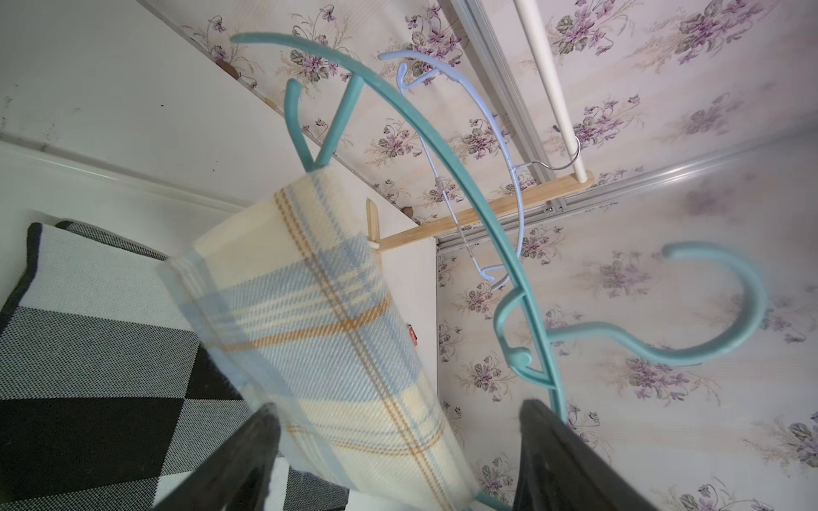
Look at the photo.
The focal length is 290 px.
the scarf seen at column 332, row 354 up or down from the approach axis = Down.
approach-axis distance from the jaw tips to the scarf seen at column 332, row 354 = 2.6 in.
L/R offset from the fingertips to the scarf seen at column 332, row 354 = 1.7 in to the left.
